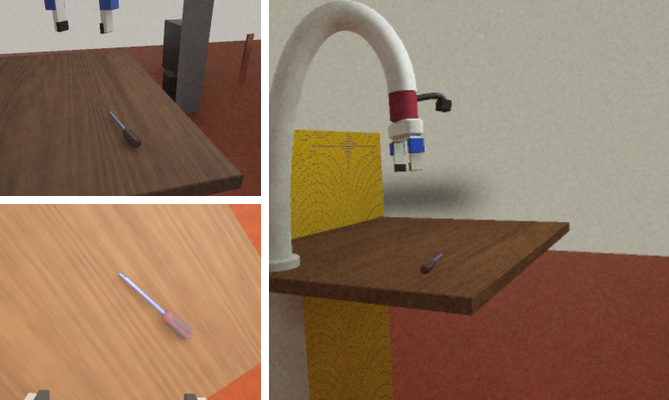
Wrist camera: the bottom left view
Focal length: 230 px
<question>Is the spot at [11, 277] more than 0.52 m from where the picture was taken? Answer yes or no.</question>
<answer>no</answer>
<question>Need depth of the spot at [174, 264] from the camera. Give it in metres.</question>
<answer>The camera is 0.322 m from the spot at [174, 264].</answer>
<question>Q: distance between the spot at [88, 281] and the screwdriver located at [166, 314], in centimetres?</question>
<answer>11.4 cm or so.</answer>
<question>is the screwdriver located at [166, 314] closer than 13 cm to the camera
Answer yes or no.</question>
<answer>no</answer>
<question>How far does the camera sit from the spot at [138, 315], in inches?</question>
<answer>Close to 13.1 in.</answer>
